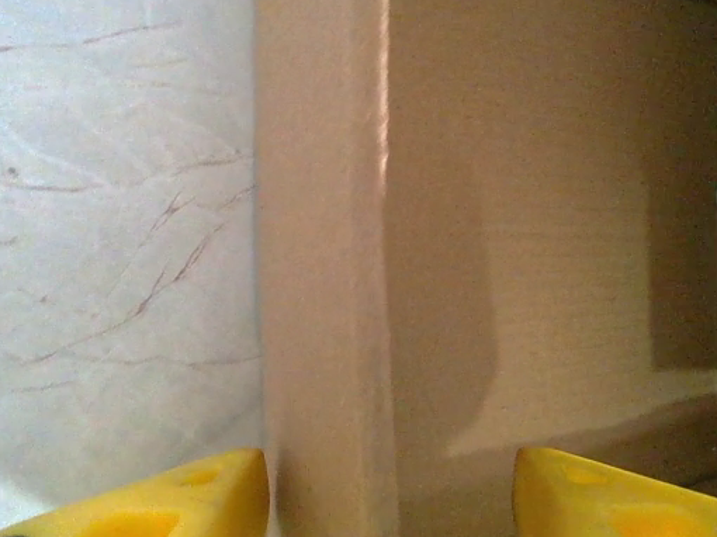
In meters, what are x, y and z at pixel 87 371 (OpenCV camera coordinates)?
(-0.046, 0.018, 0.096)

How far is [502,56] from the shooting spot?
13.2 centimetres

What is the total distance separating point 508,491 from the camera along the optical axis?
13.4 centimetres

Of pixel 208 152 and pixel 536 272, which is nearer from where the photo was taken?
pixel 208 152

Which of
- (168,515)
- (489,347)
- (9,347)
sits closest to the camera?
(168,515)

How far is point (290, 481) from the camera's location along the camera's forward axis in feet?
0.318

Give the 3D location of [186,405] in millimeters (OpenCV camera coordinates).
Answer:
(-31, 25, 102)

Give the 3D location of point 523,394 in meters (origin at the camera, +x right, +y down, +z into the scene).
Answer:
(0.041, 0.031, 0.135)

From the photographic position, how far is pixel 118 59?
0.098 meters

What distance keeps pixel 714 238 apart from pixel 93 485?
0.583 ft

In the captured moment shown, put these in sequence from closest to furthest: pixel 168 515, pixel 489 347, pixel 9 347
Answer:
pixel 168 515 < pixel 9 347 < pixel 489 347

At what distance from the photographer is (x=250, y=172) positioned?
0.354ft

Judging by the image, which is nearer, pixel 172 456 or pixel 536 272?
pixel 172 456

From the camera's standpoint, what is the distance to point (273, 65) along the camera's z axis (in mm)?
101

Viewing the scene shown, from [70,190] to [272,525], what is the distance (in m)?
0.071

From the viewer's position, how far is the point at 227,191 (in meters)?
0.106

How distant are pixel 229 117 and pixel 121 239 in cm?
3.0

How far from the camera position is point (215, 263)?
0.105 meters

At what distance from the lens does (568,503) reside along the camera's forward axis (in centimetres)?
6.9

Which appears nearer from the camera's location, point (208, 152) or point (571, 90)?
point (208, 152)

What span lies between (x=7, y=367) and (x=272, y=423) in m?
0.044

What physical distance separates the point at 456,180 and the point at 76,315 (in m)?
0.082

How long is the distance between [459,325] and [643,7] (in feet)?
0.353
